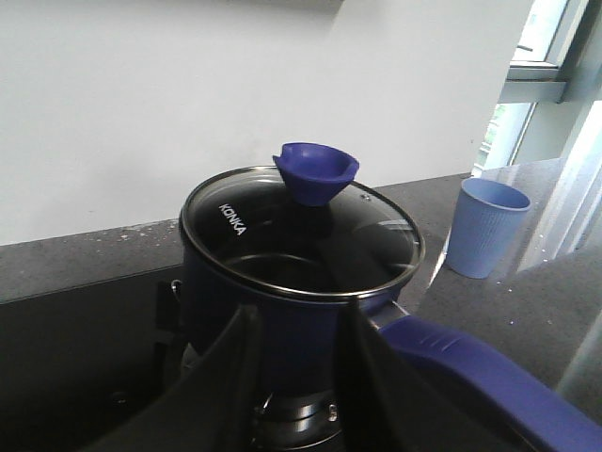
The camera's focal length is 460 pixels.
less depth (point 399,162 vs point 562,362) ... Point 562,362.
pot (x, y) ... 212,282
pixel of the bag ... Bag not found.
